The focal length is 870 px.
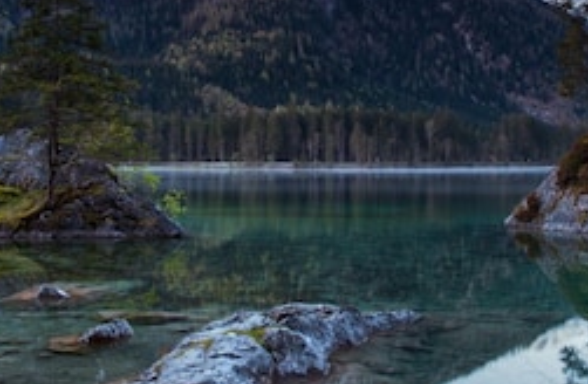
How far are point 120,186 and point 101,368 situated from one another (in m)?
26.4

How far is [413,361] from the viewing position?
14271 mm

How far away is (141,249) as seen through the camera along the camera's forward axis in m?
32.6

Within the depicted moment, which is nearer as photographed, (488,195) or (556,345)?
(556,345)

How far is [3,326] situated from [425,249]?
1910 cm

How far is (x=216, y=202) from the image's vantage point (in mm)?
64609

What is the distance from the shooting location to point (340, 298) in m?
20.8

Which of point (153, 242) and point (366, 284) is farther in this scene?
point (153, 242)

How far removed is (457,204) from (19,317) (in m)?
47.6

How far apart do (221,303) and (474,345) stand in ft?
21.6

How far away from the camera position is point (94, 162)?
39360 mm

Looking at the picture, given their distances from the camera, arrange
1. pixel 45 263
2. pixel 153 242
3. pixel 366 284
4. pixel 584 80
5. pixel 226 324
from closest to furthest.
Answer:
pixel 226 324 < pixel 366 284 < pixel 45 263 < pixel 153 242 < pixel 584 80

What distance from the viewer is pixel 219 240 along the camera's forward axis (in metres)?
36.0

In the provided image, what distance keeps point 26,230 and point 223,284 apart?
674 inches

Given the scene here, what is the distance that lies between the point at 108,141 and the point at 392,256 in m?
14.0

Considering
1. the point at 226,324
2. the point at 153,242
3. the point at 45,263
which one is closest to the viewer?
the point at 226,324

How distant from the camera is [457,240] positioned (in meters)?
36.4

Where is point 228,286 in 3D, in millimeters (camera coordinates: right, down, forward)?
(-1721, 2475, 22660)

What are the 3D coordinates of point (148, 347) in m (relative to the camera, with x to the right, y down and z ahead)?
(-2.52, 2.70, 15.06)

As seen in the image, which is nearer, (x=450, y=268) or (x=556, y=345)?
(x=556, y=345)

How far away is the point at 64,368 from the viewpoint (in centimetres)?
1349

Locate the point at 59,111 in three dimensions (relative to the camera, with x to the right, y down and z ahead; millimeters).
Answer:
(-9871, -3398, 36301)

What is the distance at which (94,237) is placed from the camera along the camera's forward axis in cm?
3707
